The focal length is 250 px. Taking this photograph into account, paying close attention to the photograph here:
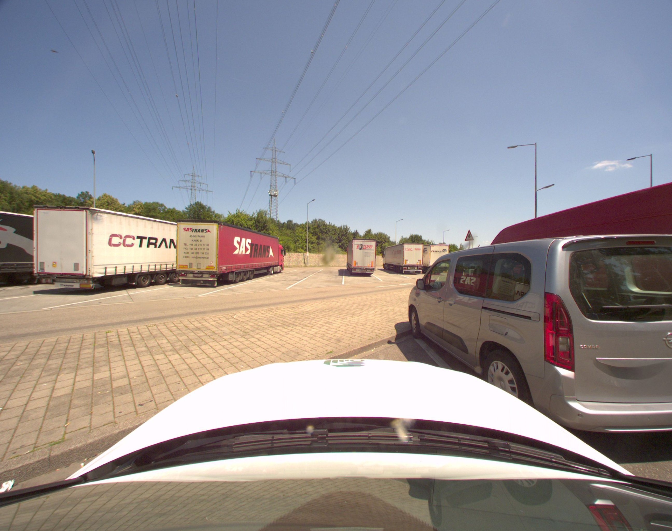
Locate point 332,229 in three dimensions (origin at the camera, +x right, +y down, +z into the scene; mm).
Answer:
(-2023, -8021, 59773)

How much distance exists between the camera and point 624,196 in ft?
12.0

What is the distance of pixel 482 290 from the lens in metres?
2.90

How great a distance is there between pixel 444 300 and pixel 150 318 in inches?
296

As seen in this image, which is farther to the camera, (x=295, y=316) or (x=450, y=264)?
(x=295, y=316)

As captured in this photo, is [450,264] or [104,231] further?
[104,231]

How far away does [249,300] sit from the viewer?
33.9 feet

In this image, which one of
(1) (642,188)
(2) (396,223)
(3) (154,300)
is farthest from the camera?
(2) (396,223)

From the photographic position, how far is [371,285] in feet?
56.8

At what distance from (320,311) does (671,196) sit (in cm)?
672

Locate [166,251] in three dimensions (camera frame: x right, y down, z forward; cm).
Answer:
(-1131, -79, 1630)

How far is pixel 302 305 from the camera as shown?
8300 millimetres

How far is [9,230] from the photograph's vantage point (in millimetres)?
13498

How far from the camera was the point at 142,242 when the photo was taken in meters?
14.4

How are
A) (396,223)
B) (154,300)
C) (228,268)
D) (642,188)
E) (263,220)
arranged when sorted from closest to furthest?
(642,188)
(154,300)
(228,268)
(263,220)
(396,223)

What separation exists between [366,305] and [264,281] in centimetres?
1301

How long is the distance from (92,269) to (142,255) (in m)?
2.86

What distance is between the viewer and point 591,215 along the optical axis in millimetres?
4112

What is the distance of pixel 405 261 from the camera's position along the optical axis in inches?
1261

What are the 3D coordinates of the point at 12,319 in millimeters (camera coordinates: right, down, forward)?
(-9233, 1546, 7081)

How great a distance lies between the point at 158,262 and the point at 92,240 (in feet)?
13.7

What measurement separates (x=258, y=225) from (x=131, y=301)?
35500 millimetres
